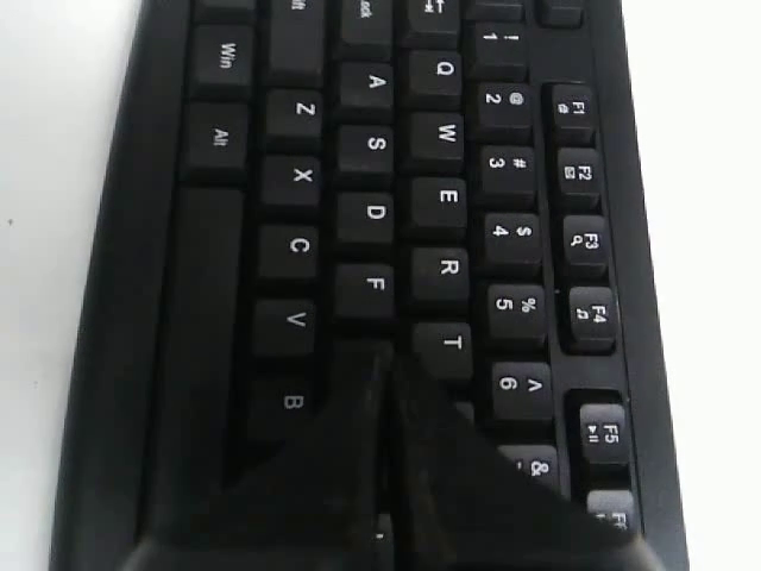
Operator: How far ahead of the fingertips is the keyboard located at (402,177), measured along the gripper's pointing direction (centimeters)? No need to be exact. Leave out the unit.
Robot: 5
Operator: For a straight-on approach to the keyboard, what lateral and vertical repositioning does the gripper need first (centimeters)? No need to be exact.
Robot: right: 0; up: 4
